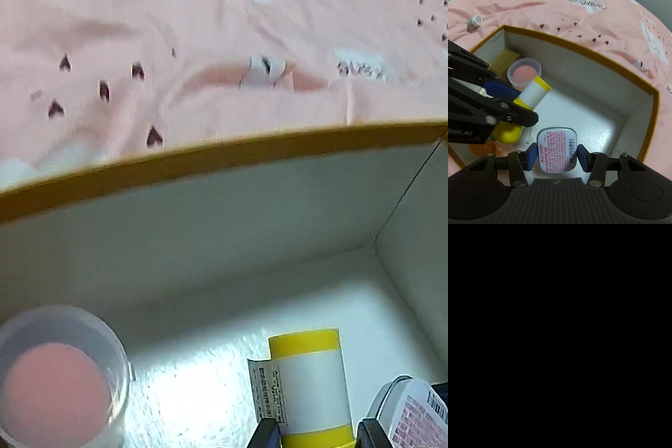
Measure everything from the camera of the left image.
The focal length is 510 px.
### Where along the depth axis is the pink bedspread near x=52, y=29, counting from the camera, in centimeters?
38.3 cm, roughly.

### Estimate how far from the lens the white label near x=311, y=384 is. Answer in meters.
Roughly 0.133 m.

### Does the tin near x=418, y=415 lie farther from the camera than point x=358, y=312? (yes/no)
no

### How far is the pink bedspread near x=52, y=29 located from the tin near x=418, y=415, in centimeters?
roughly 38.6 cm

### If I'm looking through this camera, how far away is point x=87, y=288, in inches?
8.5 in, roughly.

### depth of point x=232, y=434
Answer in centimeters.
Looks like 22.8 cm.

